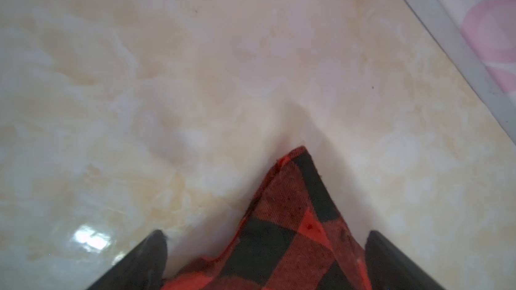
In the end effector's frame, what is the left/right and up/down move toward the plaid shirt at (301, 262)? Reply in plain English. Just 2.6 centimeters right and 4.8 centimeters down.
Would the plaid shirt remain out ahead of the end effector after it moves 1 centimeter forward? Return a boolean. True
